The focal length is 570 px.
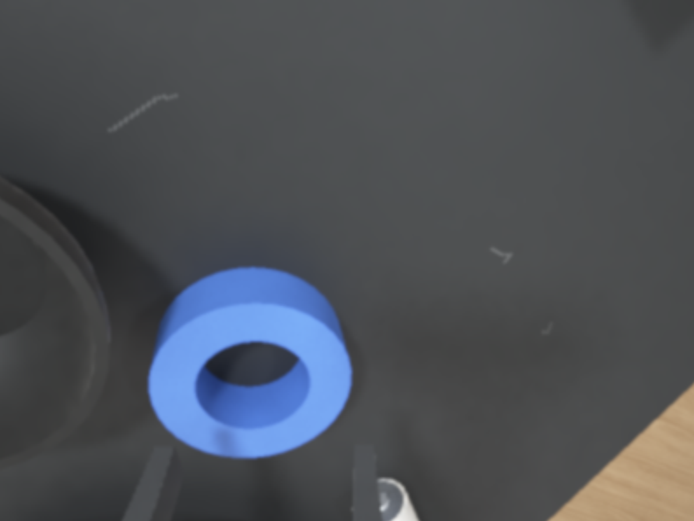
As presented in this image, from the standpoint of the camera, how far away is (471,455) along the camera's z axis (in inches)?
8.55

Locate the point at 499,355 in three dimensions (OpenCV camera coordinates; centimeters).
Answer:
(5.3, 3.3, 19.5)

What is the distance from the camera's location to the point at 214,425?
16.3cm

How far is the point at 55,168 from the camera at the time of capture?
142 mm

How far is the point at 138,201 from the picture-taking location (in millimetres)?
149

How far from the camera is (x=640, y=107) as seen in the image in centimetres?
16.0

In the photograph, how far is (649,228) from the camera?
0.180 meters

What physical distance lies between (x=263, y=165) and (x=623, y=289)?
12.6 centimetres

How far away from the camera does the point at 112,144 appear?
141 mm

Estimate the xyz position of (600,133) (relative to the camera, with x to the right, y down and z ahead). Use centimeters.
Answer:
(7.1, -3.5, 16.2)

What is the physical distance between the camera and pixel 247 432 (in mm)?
167

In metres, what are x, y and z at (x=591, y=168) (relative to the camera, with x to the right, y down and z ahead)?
(0.071, -0.026, 0.166)

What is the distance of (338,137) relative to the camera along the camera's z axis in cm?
15.0
